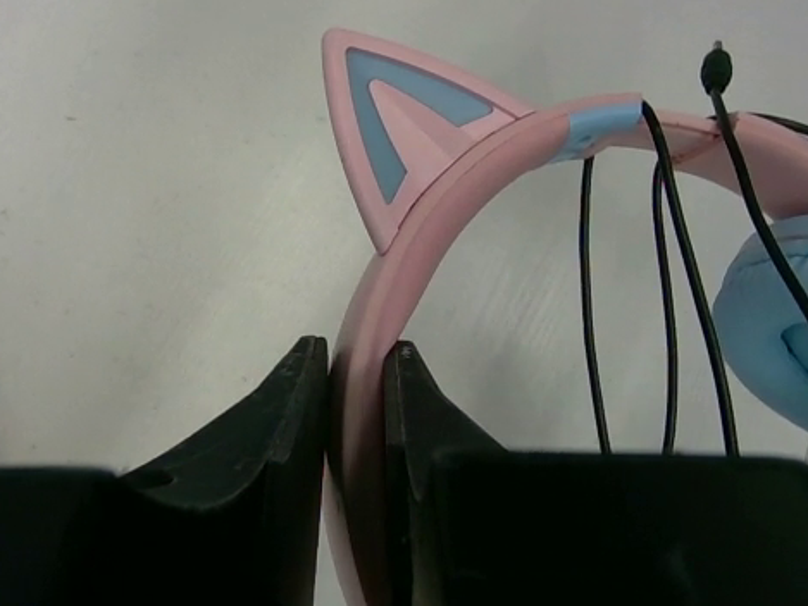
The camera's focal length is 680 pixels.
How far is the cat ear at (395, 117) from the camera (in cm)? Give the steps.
Actual span ≈ 3.8 cm
Edge pixels: (324, 42), (445, 170)
Span in the image = √((445 - 324)² + (170 - 42)²) = 176 px
Depth = focal length × actual span / span in the image = 680 × 3.8 / 176 = 14.7 cm
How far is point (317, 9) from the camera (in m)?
0.375
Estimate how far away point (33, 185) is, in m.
0.328
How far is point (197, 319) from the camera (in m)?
0.330
